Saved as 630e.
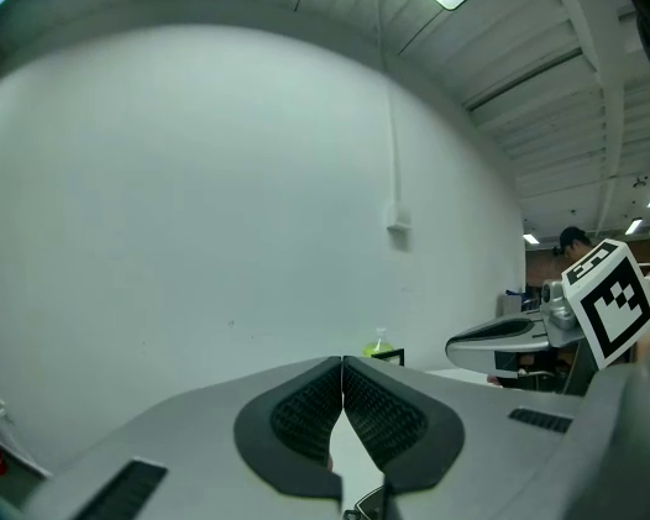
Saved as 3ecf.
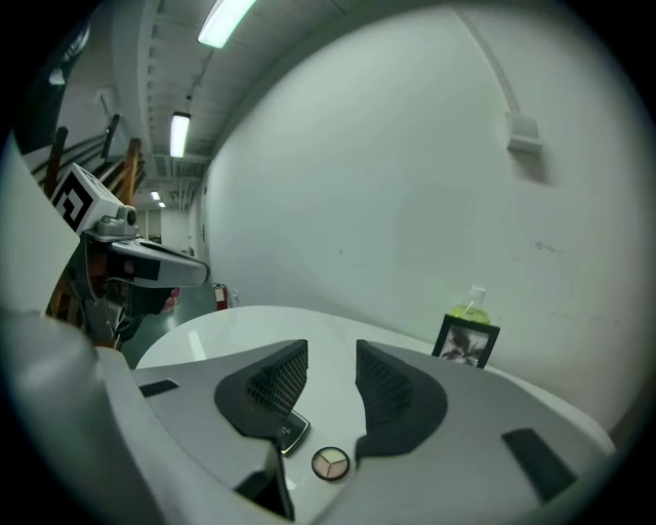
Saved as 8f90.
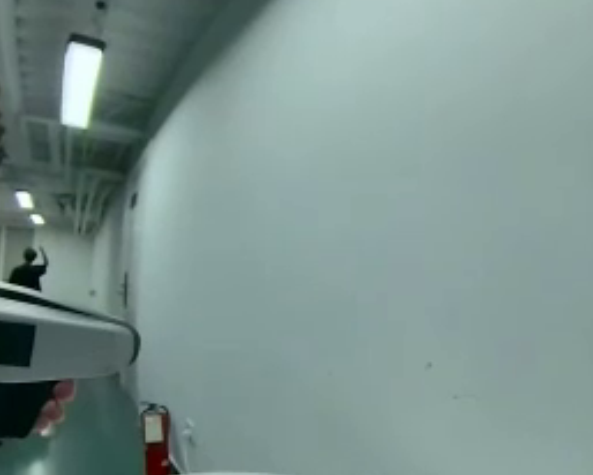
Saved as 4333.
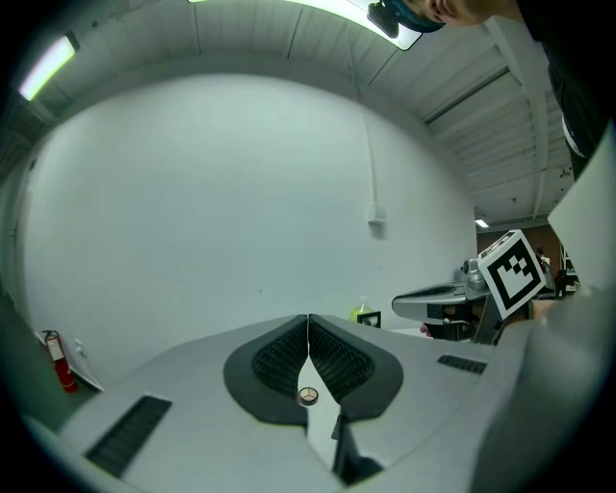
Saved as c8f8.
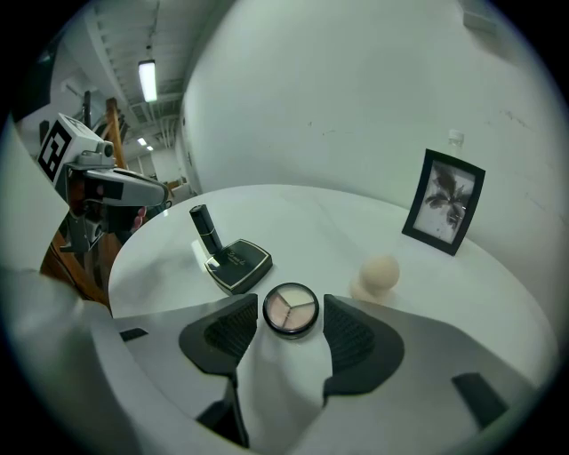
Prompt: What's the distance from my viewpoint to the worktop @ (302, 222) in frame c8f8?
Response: 262 mm

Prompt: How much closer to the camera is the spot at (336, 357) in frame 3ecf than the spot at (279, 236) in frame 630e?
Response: 186 mm

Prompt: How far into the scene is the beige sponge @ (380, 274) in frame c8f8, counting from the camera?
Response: 96 mm

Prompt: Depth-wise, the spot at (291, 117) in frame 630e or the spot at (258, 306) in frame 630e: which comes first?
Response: the spot at (258, 306) in frame 630e

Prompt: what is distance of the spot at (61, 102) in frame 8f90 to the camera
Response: 2434 mm

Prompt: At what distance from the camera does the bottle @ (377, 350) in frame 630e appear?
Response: 489 mm

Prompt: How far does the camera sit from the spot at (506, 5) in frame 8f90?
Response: 503 mm

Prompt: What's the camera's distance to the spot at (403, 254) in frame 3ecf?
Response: 421 mm

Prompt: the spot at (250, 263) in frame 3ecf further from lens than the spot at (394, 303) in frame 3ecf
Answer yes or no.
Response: yes

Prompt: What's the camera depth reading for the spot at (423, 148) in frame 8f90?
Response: 607 mm

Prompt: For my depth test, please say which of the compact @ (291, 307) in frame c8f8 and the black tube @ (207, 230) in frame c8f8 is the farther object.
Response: the black tube

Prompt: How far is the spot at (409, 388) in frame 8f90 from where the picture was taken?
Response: 538 mm

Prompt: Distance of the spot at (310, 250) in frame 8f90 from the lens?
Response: 842 mm

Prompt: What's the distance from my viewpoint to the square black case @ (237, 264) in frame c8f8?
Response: 148 mm

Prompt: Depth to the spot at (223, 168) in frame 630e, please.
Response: 484 mm

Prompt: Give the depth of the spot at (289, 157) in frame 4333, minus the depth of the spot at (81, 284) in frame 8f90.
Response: -4535 mm

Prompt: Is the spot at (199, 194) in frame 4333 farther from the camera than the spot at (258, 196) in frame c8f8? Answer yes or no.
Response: yes

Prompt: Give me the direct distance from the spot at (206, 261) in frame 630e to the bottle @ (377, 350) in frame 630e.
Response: 528 mm

